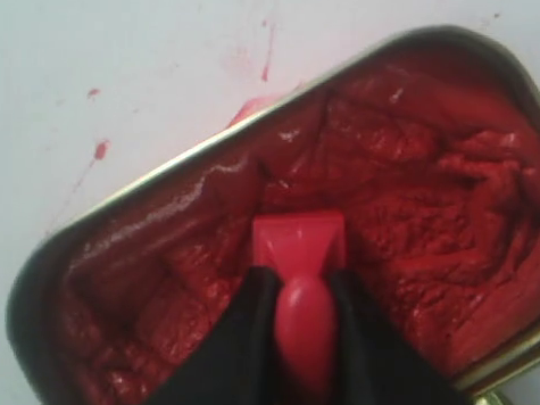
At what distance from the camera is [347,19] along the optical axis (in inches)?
5.55

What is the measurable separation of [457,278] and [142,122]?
0.086 m

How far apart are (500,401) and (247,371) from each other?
10.9cm

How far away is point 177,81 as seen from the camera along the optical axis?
0.144 metres

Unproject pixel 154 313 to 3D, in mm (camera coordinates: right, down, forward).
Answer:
(-28, 27, 138)

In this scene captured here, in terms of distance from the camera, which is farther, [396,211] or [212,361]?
[396,211]

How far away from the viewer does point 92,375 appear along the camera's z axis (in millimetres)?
139

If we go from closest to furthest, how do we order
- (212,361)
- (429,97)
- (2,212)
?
1. (212,361)
2. (429,97)
3. (2,212)

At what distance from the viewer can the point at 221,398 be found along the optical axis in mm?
74

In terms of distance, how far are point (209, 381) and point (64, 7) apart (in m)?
0.104

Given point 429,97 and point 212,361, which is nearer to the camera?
point 212,361

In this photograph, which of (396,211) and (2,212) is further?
(2,212)

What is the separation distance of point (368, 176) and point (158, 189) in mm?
50

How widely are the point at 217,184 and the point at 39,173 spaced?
0.164ft

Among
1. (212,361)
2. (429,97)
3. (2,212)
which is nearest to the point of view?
(212,361)

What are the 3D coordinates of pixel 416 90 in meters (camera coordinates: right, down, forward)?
(0.034, -0.026, 0.126)

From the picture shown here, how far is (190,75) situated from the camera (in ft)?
0.470

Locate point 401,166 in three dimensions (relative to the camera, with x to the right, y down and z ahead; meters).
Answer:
(0.031, -0.008, 0.128)

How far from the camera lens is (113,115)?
0.145 m

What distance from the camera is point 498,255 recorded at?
0.128m

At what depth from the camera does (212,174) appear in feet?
0.429

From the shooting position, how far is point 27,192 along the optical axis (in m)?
0.149
